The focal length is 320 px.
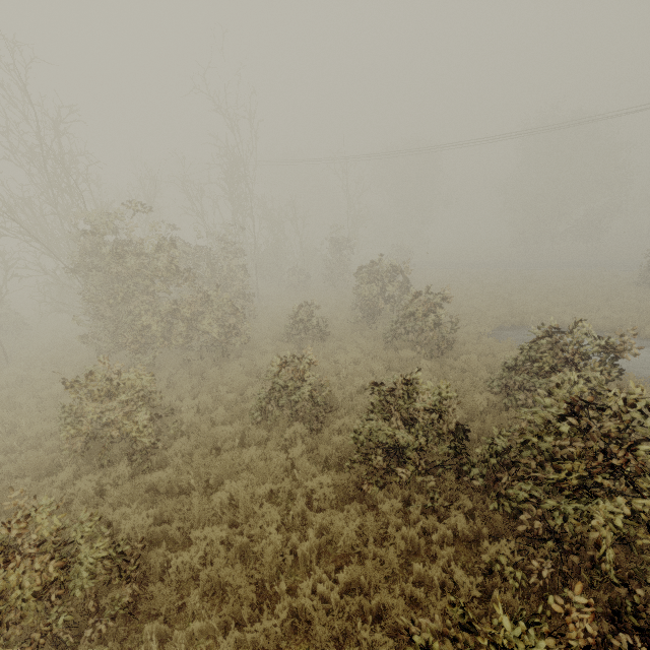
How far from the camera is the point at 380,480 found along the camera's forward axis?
6.84 meters

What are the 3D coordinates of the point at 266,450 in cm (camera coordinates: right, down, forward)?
(-140, 300, 778)

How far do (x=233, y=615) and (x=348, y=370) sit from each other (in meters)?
7.89

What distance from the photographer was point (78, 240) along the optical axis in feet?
39.1

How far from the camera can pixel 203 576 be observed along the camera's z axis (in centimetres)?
526

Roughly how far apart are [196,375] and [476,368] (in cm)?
1046

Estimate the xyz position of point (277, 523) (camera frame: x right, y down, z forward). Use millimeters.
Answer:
(-842, 3542, 5797)

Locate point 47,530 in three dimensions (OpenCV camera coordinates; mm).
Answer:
(-4040, 2991, 4727)

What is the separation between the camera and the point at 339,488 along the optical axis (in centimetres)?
672

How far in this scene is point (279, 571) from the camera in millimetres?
4973

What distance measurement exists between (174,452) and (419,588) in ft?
20.1

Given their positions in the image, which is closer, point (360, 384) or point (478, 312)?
point (360, 384)

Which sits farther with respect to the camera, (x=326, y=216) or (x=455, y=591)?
(x=326, y=216)

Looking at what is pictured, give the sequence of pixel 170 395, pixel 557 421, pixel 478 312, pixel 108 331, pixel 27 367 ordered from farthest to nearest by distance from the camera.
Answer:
pixel 478 312 → pixel 27 367 → pixel 108 331 → pixel 170 395 → pixel 557 421

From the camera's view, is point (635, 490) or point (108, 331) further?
point (108, 331)

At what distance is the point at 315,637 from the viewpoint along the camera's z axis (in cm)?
442

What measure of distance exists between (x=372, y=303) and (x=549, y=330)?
8.94 m

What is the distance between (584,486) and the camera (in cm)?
430

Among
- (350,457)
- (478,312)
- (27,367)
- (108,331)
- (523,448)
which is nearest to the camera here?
(523,448)

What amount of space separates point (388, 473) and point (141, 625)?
5064 millimetres
